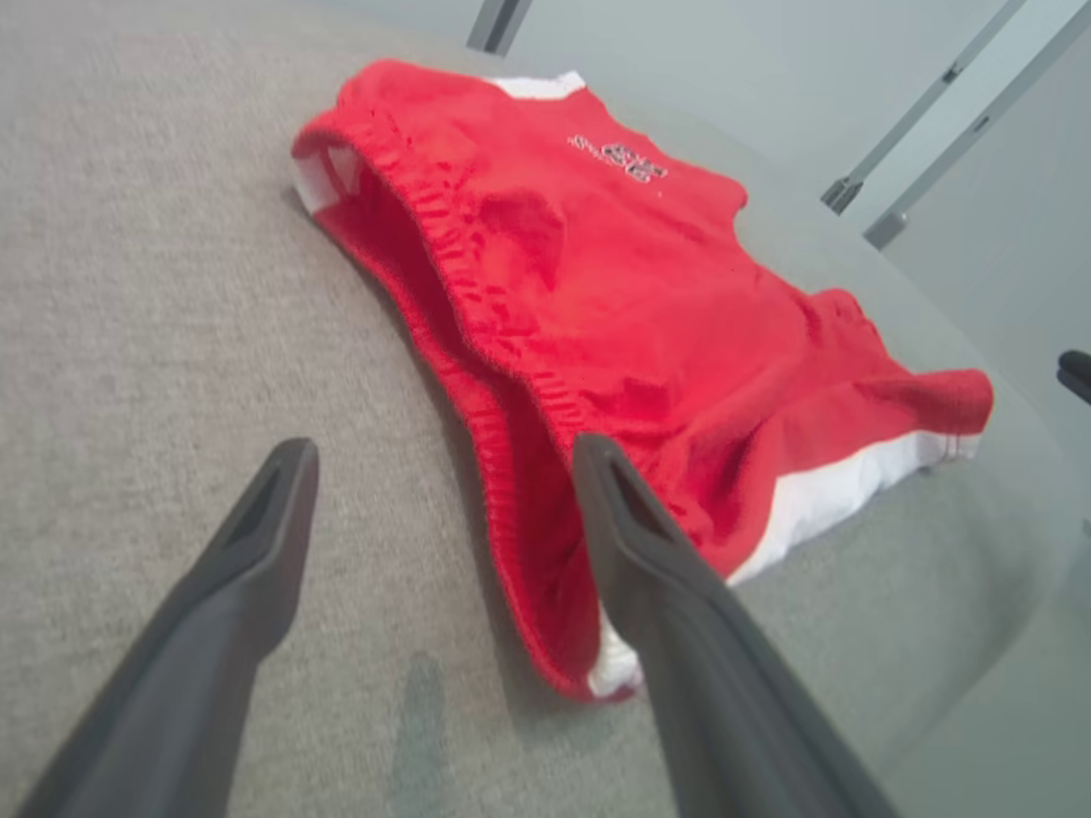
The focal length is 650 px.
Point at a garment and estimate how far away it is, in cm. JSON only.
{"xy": [600, 321], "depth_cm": 21.9}
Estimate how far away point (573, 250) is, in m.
0.268
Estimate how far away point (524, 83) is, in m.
0.385
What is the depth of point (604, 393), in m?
0.180
